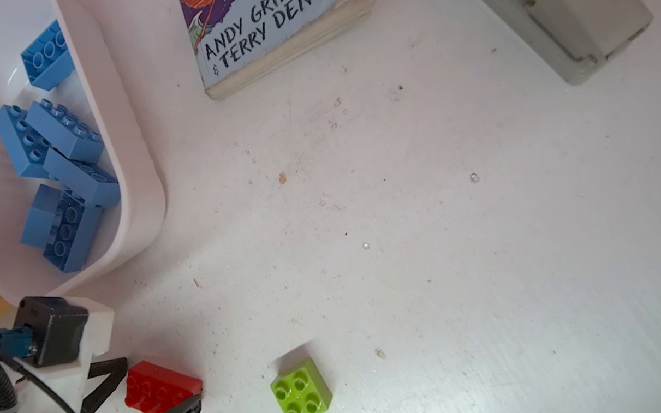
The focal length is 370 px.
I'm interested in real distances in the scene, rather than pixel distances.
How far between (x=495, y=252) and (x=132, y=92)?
30.6 centimetres

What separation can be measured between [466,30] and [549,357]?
7.60 inches

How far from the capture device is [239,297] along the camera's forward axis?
282mm

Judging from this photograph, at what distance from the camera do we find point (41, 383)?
0.559 feet

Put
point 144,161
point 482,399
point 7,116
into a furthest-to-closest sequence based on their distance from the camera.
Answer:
point 7,116 → point 144,161 → point 482,399

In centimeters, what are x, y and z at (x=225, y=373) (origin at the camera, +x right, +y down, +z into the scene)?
(-8.7, 12.9, 28.3)

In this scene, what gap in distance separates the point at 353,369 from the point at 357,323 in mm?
31

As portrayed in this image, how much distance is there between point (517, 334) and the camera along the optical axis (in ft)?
0.814

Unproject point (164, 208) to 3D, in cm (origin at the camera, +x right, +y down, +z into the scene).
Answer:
(-13.8, 0.1, 28.1)

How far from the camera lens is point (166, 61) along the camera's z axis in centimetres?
29.9

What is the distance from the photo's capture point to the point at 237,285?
283 millimetres

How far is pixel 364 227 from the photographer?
0.874ft

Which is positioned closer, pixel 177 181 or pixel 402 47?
pixel 402 47

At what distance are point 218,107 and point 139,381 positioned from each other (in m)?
0.224

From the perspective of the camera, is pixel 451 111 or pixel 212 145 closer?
pixel 451 111

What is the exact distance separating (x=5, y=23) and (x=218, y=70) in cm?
21.8

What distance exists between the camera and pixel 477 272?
25.3cm

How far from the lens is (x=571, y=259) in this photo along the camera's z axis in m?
0.245

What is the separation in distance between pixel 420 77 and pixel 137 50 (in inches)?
9.25

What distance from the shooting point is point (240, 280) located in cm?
28.2

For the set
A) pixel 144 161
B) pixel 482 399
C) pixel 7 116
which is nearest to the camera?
pixel 482 399

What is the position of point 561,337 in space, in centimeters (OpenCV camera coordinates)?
(13.2, 7.4, 24.4)

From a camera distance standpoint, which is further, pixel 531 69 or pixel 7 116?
pixel 7 116
